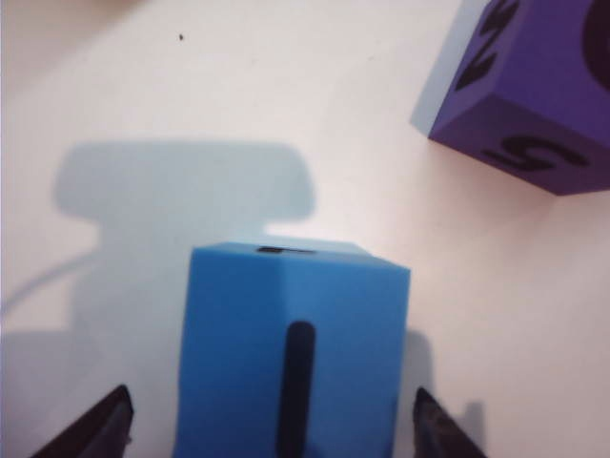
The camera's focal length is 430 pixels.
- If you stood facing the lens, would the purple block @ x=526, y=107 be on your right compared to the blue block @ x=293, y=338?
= no
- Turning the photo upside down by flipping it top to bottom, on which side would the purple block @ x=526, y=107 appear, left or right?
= right
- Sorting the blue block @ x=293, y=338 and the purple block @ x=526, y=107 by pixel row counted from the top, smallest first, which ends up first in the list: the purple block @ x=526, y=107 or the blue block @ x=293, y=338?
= the purple block
